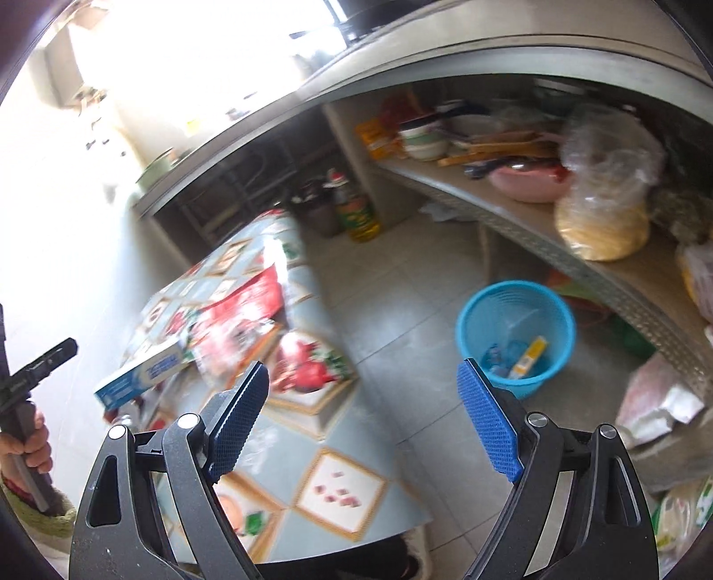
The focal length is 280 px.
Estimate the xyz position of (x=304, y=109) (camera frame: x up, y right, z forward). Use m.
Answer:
(0.811, -0.269, 0.988)

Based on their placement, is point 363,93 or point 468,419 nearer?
point 468,419

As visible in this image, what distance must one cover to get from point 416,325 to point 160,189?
4.002 ft

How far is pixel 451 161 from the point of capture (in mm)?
482

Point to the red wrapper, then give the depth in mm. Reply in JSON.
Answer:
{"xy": [241, 321], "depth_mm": 331}

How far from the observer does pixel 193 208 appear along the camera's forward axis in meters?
1.404

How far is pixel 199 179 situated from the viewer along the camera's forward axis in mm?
1050

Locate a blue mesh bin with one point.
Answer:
(517, 335)

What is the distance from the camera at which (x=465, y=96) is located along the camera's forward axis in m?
0.846

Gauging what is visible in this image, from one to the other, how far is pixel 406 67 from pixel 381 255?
2.682ft

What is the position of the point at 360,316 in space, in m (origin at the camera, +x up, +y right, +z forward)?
(-0.080, -0.017, 0.953)

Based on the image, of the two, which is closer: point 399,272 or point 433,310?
point 433,310

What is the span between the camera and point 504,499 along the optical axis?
0.413 meters

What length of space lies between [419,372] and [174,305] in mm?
673

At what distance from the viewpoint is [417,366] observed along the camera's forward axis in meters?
0.736

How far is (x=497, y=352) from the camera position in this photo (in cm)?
63.4

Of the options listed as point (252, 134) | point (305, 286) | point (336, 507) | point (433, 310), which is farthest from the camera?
point (252, 134)

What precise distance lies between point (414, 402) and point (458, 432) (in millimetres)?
148

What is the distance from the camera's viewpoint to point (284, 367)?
28.1 cm
